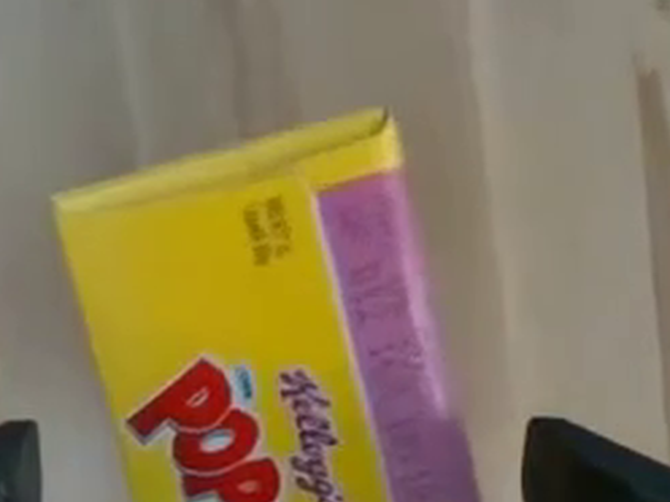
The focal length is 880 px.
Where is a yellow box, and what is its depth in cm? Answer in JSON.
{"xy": [241, 249], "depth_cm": 10.2}
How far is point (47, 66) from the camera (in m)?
0.21
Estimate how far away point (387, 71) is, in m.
0.22
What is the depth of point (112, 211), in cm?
10.1
